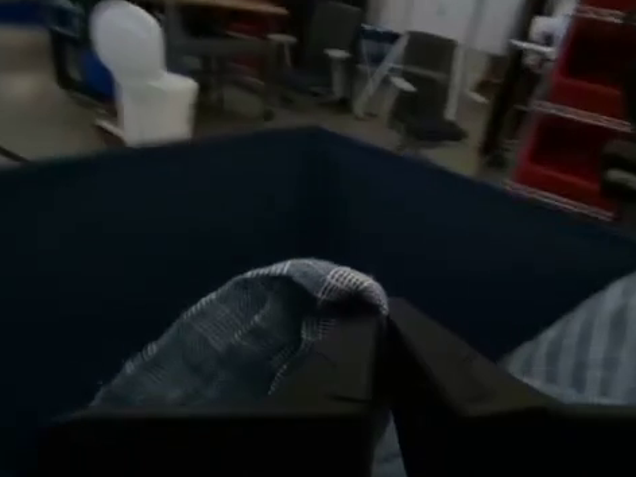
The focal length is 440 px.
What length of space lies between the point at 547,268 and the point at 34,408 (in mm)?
308

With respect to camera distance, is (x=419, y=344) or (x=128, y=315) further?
(x=128, y=315)

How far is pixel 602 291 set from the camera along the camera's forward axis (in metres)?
0.249

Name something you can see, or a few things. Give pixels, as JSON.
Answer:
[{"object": "blue checked shirt", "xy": [332, 286]}]

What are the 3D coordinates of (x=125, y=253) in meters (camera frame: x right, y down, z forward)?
(-0.111, 0.009, 0.259)

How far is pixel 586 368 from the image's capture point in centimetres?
21.9

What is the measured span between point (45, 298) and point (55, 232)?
0.035 metres

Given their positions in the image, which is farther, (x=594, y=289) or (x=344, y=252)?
(x=344, y=252)

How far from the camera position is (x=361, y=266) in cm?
34.1

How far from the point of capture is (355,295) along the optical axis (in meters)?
0.100

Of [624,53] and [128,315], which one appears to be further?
[624,53]

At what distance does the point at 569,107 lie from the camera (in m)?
1.566

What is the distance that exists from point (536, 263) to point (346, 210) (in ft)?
0.464

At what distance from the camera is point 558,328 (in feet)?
0.847

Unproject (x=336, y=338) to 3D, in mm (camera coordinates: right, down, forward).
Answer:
(3, 18, 80)

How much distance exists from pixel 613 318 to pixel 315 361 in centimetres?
22.1

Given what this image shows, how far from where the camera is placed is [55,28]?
287.4 centimetres

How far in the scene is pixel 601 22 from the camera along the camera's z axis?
149.1 cm
